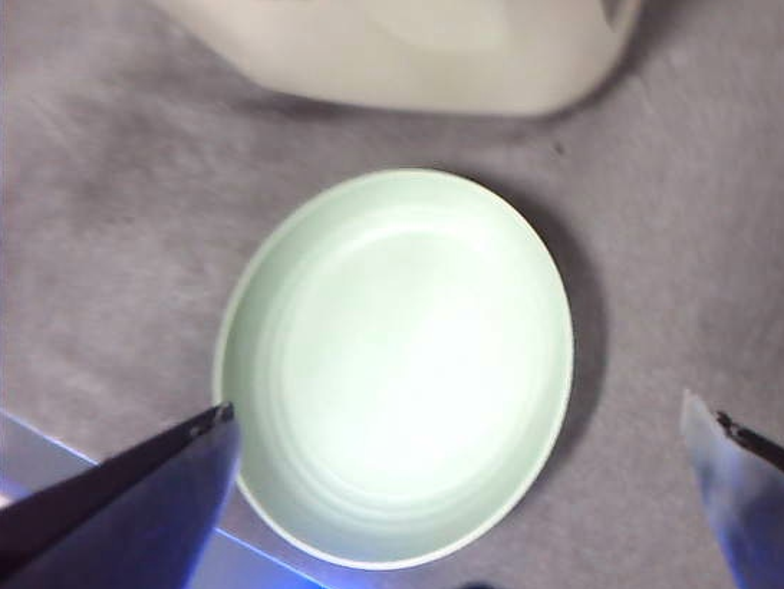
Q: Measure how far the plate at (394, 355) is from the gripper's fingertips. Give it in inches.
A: 8.5 inches
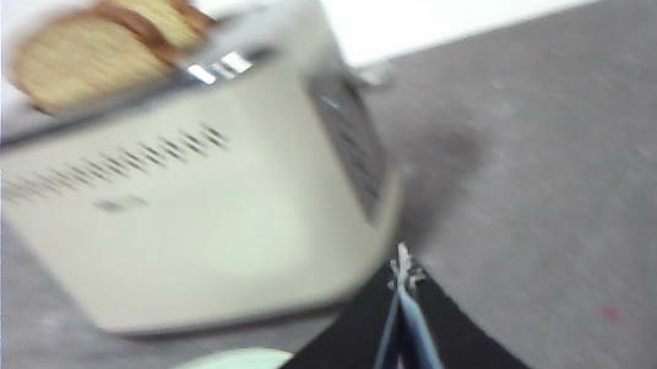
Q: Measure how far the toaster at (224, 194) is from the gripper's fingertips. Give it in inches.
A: 8.5 inches
